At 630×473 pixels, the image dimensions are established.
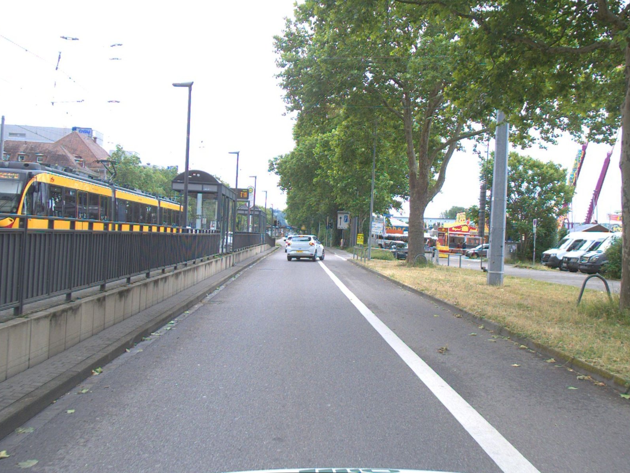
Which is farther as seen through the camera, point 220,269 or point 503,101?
point 220,269

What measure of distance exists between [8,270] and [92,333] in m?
2.41

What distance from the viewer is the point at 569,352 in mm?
8068

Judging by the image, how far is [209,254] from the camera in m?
20.4

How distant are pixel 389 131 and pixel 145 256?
31924 millimetres

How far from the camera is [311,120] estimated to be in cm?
3270

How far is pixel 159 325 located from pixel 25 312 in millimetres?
3595

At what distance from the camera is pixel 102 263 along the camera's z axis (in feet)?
29.2

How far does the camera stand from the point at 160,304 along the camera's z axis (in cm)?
1223

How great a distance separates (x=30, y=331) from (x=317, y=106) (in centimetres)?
2789

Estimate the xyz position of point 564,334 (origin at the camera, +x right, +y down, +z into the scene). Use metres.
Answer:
(3.57, 1.34, 9.10)

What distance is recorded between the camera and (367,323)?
11.2 m

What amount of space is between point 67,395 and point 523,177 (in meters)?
50.6

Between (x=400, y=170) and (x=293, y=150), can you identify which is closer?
(x=400, y=170)

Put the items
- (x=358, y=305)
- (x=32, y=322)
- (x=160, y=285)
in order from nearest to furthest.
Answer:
(x=32, y=322) < (x=160, y=285) < (x=358, y=305)

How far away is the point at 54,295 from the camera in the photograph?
7122 millimetres

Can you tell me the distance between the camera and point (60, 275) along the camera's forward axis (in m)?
7.33

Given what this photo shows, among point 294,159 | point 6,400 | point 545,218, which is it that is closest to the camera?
point 6,400

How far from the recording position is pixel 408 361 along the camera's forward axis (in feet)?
25.7

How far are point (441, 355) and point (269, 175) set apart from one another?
69.9 metres

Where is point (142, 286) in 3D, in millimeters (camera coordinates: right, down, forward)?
(-2923, 811, 10785)

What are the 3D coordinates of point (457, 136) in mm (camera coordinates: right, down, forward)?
(7454, -4964, 33156)

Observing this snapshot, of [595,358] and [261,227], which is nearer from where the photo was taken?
[595,358]
